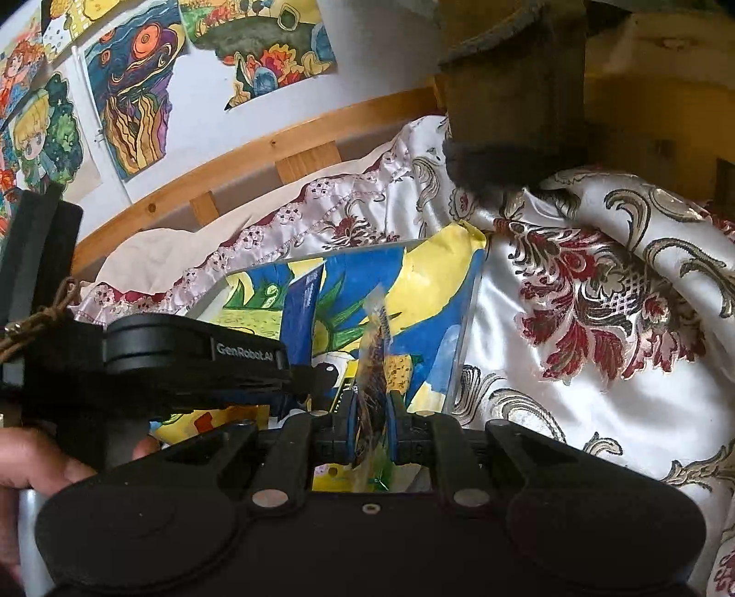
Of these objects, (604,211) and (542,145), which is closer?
(604,211)

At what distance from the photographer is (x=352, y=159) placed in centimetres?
59.6

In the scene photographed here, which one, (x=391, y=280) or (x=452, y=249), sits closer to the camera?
(x=452, y=249)

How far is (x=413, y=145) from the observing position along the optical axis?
0.432m

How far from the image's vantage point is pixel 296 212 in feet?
1.705

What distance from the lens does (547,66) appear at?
194 mm

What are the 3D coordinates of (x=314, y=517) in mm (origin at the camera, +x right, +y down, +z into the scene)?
(-10, 35, 51)

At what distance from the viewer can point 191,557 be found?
36 millimetres

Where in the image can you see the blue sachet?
[301, 316]

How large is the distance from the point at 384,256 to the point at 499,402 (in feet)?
0.651

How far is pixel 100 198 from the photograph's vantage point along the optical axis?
58.2 cm

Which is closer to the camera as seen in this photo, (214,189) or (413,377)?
(413,377)

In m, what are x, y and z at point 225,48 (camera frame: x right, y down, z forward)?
(-0.291, -0.532, 0.481)

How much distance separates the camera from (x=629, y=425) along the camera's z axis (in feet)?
0.509

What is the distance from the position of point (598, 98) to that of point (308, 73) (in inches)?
21.18

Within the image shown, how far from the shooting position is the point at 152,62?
0.453m

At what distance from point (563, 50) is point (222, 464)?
33.6cm

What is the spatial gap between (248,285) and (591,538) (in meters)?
0.461
